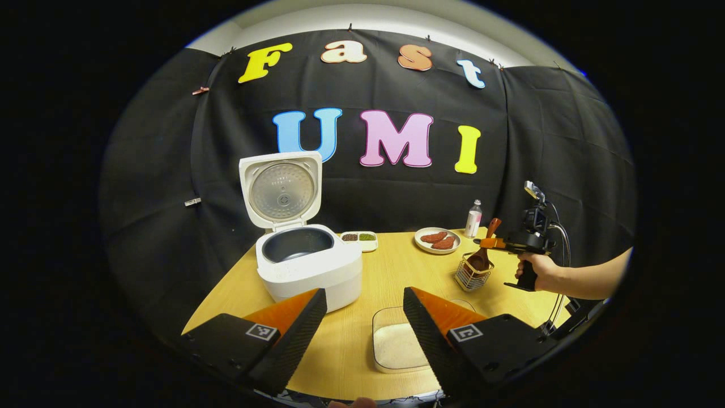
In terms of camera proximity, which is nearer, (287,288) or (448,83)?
(287,288)

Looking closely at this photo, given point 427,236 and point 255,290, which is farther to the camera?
point 427,236

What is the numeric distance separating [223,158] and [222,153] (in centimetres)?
2.7

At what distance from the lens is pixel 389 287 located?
1.547ft

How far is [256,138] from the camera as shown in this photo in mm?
694

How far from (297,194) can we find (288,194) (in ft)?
0.10

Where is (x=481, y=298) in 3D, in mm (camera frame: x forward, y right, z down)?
(375, 335, 290)

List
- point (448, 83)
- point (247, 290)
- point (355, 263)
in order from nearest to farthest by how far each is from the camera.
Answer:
point (355, 263), point (247, 290), point (448, 83)

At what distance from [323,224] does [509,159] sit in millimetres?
1189

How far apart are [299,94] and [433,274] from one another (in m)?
1.00

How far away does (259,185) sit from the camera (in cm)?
42.9

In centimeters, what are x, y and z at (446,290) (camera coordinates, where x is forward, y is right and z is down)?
(43.0, 23.5, 26.5)

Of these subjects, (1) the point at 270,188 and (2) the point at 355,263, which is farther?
(1) the point at 270,188

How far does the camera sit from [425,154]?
808 millimetres

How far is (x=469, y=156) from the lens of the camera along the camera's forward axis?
2.700 feet

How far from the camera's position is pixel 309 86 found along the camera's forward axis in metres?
0.64

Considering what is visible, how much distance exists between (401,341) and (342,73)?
1.12 metres

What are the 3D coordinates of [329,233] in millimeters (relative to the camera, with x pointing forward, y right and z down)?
(508, -97, 81)

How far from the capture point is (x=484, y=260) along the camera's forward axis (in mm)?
393

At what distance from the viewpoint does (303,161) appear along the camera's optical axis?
18.26 inches

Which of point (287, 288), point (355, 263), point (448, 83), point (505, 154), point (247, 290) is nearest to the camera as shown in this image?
point (287, 288)

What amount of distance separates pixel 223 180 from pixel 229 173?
0.06 metres

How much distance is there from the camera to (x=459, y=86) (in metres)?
0.67
